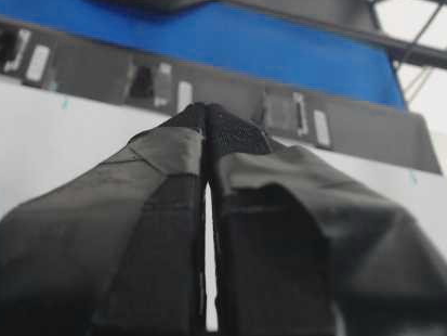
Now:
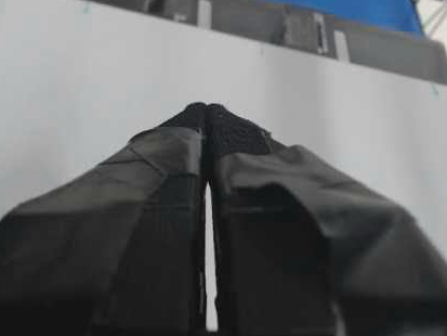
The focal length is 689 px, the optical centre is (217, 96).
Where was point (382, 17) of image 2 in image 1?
[364, 88]
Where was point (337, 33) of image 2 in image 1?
[317, 112]
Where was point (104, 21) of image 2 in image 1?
[83, 116]
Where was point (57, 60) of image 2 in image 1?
[35, 160]
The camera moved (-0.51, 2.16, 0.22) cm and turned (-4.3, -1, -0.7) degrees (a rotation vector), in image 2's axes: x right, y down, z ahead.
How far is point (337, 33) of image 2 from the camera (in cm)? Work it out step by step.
In image 1: (317, 112)
Lens distortion: small
With the camera's turn undone = (317, 112) rotated by (4.3, 1, 0.7) degrees = (330, 62)
Disparity in y = 62 − 33 = 29 px
Pixels from centre = 62 − 96 = -34 px
Depth = (focal length × move down − pixels from centre × move ahead) / disparity = (689 × 2.16 − (-34) × 0.22) / 29 = (1488.24 − (-7.48)) / 29 = 1495.72 / 29 = 51.6 cm
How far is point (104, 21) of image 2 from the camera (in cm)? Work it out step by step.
In image 1: (83, 116)
Lens distortion: small
With the camera's turn undone = (83, 116) rotated by (4.3, 1, 0.7) degrees = (95, 63)
Disparity in y = 63 − 21 = 42 px
Pixels from centre = 63 − 96 = -33 px
Depth = (focal length × move down − pixels from centre × move ahead) / disparity = (689 × 2.16 − (-33) × 0.22) / 42 = (1488.24 − (-7.26)) / 42 = 1495.5 / 42 = 35.6 cm
